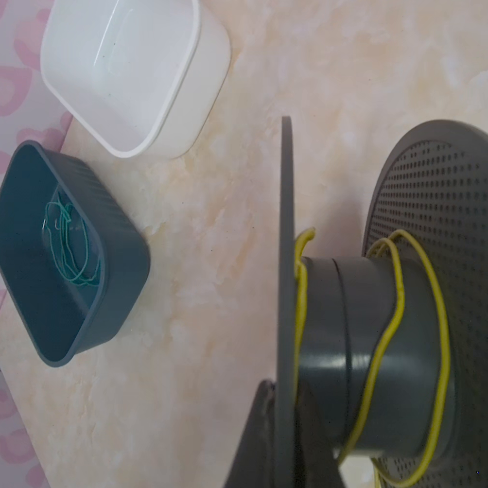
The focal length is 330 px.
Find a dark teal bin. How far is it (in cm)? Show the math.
Pixel: (72, 317)
Edge pixels: (13, 154), (112, 336)
Apparent size = sqrt((112 - 13)^2 + (336 - 154)^2) = 207 px
Physical size: about 25.3 cm
Distance from the camera = focal length * physical size / apparent size = 330 * 25.3 / 207 = 40.3 cm
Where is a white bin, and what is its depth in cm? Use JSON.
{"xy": [133, 44], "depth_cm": 40.8}
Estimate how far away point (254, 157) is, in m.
0.31
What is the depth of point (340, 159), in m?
0.27
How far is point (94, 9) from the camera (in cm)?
40.7
